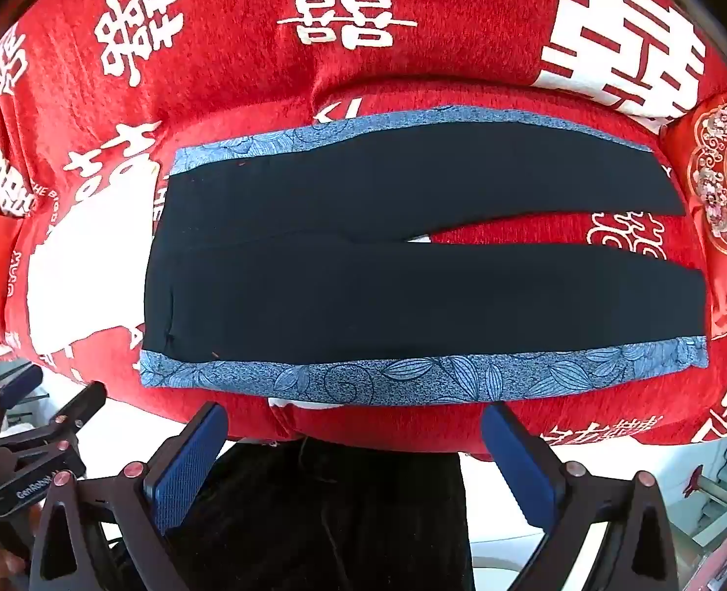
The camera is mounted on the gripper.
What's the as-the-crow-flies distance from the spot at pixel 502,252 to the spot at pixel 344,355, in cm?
Approx. 19.4 centimetres
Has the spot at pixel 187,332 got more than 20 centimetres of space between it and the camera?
Yep
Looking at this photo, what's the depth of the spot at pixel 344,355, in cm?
Approx. 29.4 centimetres
